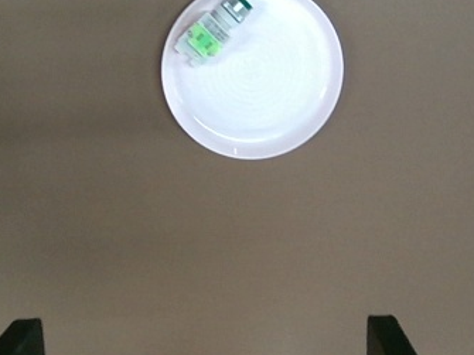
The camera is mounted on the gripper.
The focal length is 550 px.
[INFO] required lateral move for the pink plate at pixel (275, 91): right
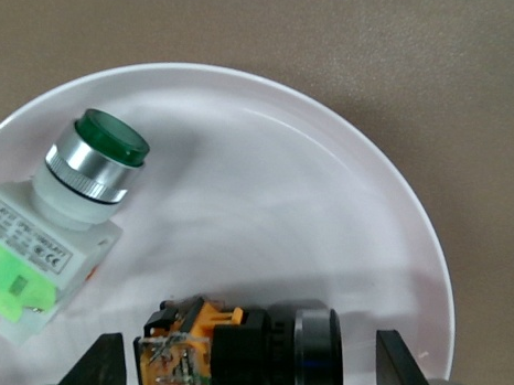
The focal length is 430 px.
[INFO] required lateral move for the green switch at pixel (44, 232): left
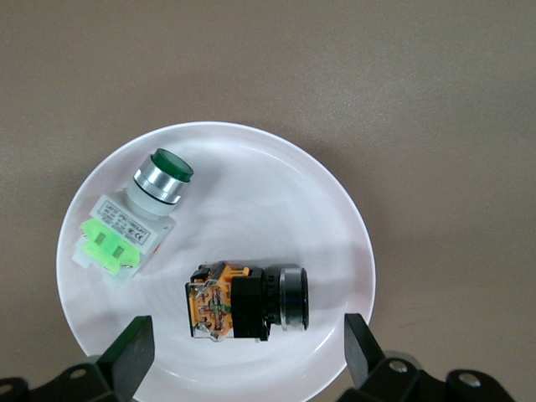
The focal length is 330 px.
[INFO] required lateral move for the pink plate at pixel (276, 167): right
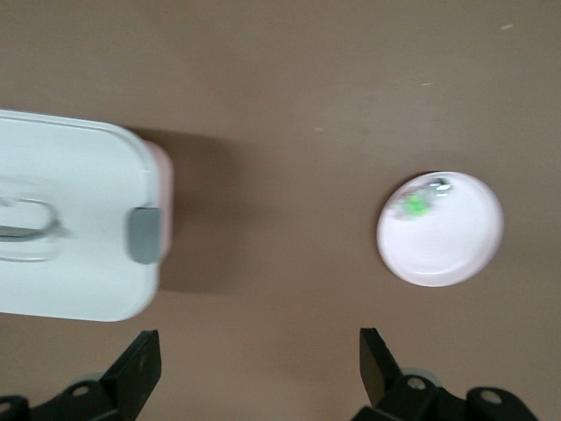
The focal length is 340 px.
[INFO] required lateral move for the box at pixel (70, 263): left
